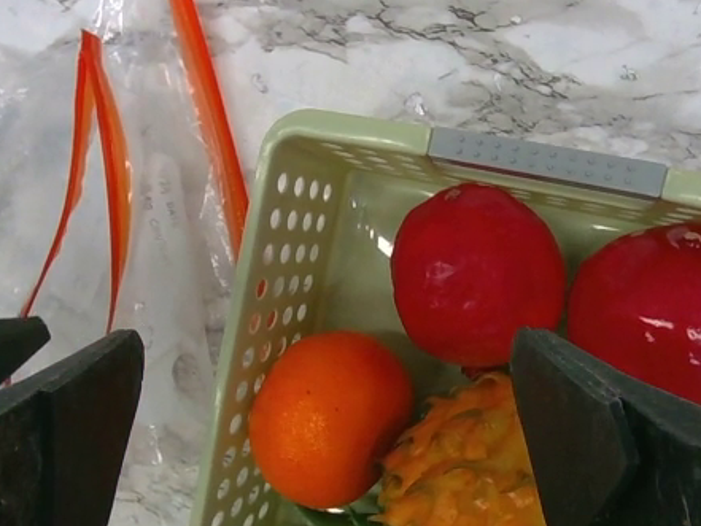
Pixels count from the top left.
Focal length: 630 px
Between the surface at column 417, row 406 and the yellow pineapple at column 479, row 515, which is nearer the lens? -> the yellow pineapple at column 479, row 515
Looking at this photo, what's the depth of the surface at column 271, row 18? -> 329 millimetres
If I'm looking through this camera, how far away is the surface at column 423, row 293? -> 241 millimetres
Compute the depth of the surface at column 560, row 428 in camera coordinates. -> 116 millimetres
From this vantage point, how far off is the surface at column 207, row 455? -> 255 millimetres
